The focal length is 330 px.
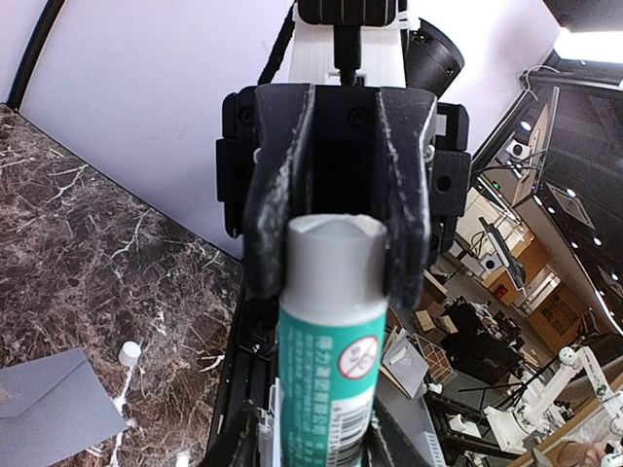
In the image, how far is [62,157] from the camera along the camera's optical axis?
0.548 meters

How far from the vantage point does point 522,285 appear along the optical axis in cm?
57.4

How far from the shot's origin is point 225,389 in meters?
0.411

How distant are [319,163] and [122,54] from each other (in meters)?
0.693

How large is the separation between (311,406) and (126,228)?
0.570 metres

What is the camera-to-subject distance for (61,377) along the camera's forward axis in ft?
0.870

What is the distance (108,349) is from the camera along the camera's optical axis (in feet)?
1.115

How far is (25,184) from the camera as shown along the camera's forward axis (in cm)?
42.3

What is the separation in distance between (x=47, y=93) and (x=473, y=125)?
0.997 m

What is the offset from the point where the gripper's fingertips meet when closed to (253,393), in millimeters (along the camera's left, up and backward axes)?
(73, -171, -343)

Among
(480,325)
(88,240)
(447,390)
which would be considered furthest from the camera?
(480,325)

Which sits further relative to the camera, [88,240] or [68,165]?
[68,165]

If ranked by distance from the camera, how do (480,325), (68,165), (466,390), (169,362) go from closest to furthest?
(169,362)
(68,165)
(466,390)
(480,325)

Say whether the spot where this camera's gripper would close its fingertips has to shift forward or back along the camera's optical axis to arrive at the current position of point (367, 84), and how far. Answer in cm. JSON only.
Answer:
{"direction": "forward", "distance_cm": 2.7}

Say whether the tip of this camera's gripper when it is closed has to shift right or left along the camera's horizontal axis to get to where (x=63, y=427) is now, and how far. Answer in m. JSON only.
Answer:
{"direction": "left", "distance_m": 0.234}

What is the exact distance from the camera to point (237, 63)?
59.5cm

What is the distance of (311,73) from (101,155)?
721 mm

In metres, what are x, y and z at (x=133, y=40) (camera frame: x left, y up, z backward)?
(0.356, 0.409, -0.558)

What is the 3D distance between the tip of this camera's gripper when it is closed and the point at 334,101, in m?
0.103

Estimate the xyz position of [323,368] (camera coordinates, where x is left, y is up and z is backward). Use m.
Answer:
(-0.004, -0.025, -0.060)

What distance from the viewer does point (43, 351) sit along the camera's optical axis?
0.274 meters

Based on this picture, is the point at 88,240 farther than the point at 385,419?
Yes

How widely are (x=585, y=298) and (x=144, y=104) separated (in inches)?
257.20

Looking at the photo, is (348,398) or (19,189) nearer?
(348,398)

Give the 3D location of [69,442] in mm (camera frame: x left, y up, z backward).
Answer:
(223, -198, -221)

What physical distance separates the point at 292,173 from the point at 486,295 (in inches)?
223.78

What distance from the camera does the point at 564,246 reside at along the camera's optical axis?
4.638 metres
